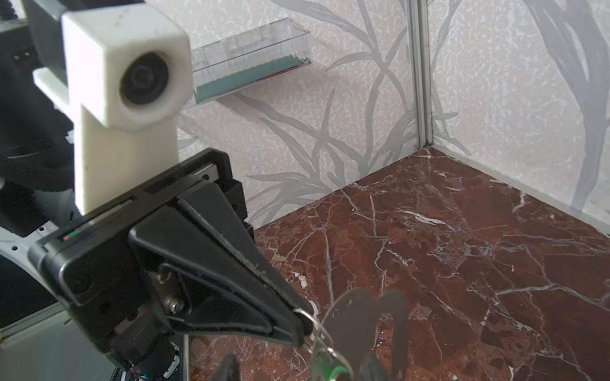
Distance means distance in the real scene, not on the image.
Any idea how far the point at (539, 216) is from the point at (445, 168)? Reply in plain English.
Roughly 22.5cm.
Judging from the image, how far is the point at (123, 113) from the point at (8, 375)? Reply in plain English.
Approximately 85.3cm.
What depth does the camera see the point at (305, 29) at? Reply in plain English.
About 62.9cm from the camera.
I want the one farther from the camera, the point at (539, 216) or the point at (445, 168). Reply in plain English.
The point at (445, 168) is further away.
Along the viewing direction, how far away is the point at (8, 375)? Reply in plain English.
Roughly 60.1cm from the viewpoint.
